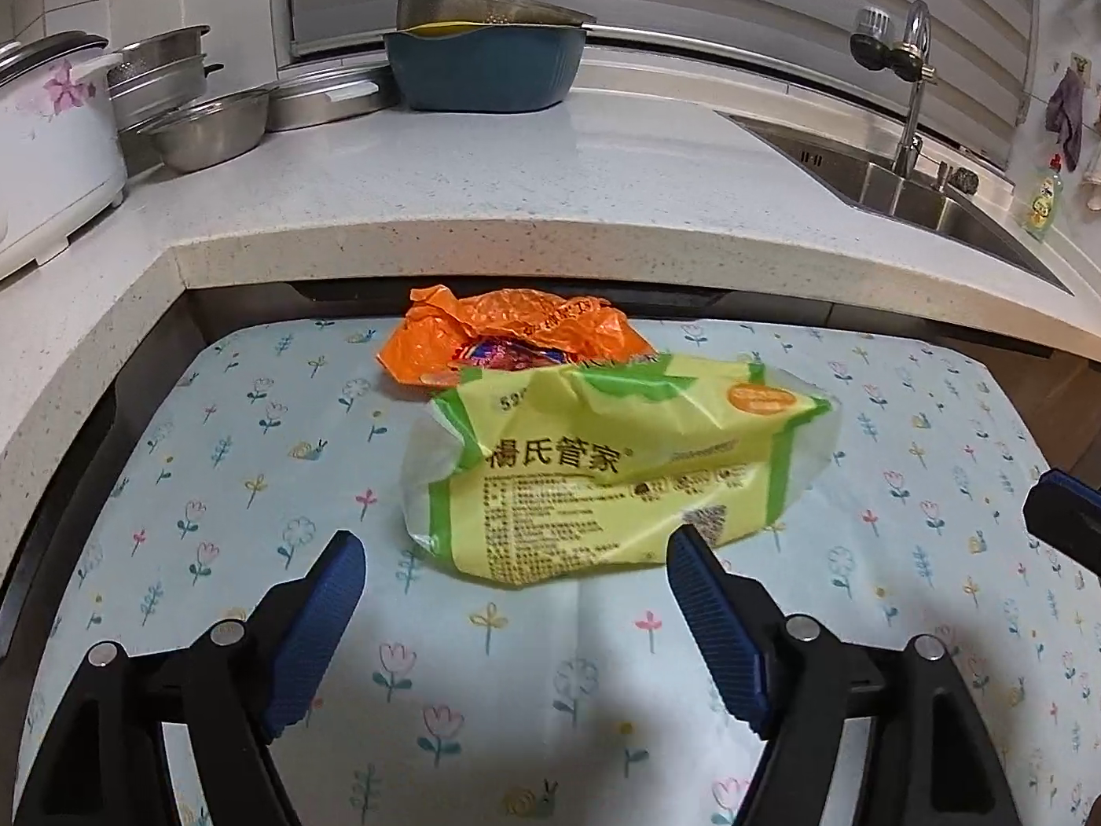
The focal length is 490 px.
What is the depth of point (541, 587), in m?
0.185
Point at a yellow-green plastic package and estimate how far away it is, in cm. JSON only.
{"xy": [534, 475], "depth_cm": 17.6}
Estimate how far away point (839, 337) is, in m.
0.305
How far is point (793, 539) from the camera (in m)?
0.192
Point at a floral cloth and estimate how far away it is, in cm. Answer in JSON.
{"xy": [543, 748], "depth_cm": 13.8}
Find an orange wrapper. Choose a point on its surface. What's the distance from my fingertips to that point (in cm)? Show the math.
Where the fingertips would meet: pixel (511, 527), depth ≈ 13.1 cm
Orange wrapper: pixel (438, 325), depth ≈ 27.6 cm
Forward = object depth - fingertip depth = 27.6 - 13.1 = 14.5 cm
Right of the fingertips ≈ -4.2 cm
Down from the fingertips ≈ -7.9 cm
Distance = √(forward² + right² + down²) = √(14.5² + (-4.2)² + (-7.9)²) = 17.0 cm
